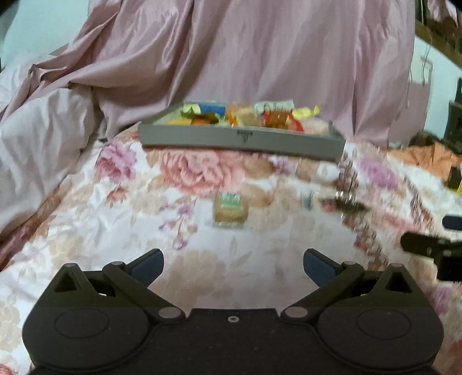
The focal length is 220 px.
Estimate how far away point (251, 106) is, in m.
0.34
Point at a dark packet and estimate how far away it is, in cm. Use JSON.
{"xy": [345, 203], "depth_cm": 33.1}
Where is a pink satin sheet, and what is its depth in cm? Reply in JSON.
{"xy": [260, 57], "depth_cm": 52.7}
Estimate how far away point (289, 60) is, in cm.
51.0
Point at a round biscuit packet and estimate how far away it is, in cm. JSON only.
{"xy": [230, 208], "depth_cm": 28.9}
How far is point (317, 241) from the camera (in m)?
0.28
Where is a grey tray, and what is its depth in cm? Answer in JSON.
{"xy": [242, 139], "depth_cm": 32.5}
